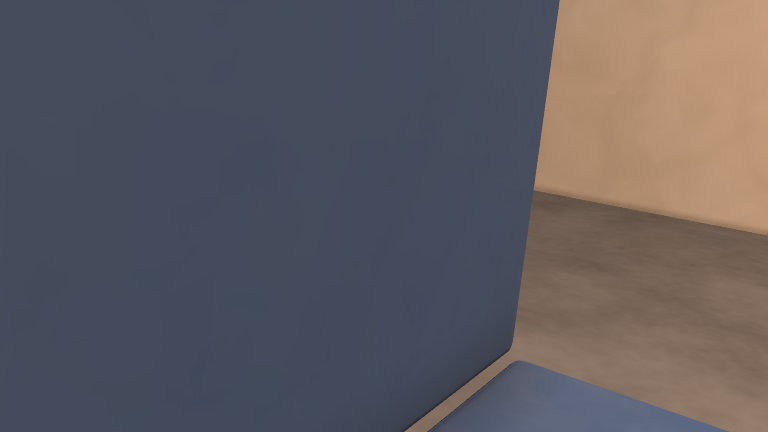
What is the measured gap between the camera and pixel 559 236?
2.58 meters

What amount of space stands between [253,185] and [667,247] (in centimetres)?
261.9

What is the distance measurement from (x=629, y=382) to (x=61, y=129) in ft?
4.82

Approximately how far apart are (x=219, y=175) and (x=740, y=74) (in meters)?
3.15

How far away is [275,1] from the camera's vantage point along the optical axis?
0.18m

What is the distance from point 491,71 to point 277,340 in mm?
163

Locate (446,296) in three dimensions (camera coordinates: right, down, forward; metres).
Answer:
(0.030, 0.038, 0.314)

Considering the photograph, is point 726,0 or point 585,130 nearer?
point 726,0

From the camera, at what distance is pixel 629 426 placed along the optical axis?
0.34m

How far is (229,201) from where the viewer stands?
0.612ft

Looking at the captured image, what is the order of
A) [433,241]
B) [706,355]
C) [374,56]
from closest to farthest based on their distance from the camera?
[374,56], [433,241], [706,355]

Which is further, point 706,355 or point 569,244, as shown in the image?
point 569,244

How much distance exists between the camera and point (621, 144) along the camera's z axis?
3172 millimetres

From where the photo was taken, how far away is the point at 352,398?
0.862 feet

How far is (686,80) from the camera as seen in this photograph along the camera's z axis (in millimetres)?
2964

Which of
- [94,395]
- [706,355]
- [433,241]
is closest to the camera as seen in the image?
[94,395]

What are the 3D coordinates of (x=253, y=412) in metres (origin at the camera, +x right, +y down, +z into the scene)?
(-0.043, 0.064, 0.214)

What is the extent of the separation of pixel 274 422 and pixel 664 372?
1457 mm

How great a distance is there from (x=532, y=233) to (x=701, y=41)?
3.983 feet

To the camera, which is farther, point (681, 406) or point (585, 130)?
point (585, 130)

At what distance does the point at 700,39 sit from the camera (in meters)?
2.91

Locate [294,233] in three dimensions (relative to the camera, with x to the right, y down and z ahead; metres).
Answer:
(-0.029, 0.006, 0.213)

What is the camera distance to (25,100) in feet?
0.44
